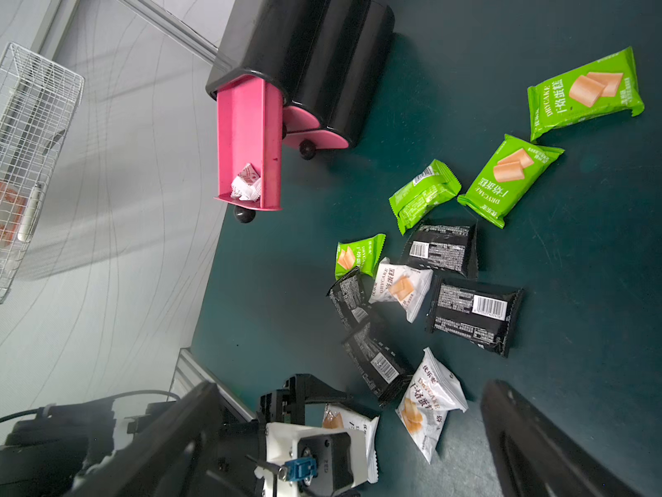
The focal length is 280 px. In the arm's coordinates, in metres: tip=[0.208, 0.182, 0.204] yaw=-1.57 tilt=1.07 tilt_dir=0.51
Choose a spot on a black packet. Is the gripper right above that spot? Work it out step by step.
Black packet: at (473, 309)
Spot straight below the gripper: (509, 386)
Gap right in the picture: about -0.014 m
Gap up in the picture: about 0.059 m
Picture right, in the arm's axes = (cos(yaw), sin(yaw)) = (cos(-1.57), sin(-1.57)) = (0.001, -1.000)
Picture up, in the arm's axes = (-sin(yaw), cos(yaw)) = (1.000, 0.001)
Move = gap right * picture right + gap up * picture up = -0.014 * (0.001, -1.000) + 0.059 * (1.000, 0.001) = (0.059, 0.014) m
Target = tip + move = (0.208, 0.182) + (0.059, 0.014) = (0.267, 0.196) m
Length of the move = sqrt(0.059^2 + 0.014^2) = 0.061 m
Lined up (within 0.02 m)? 0.061 >= 0.02, so no
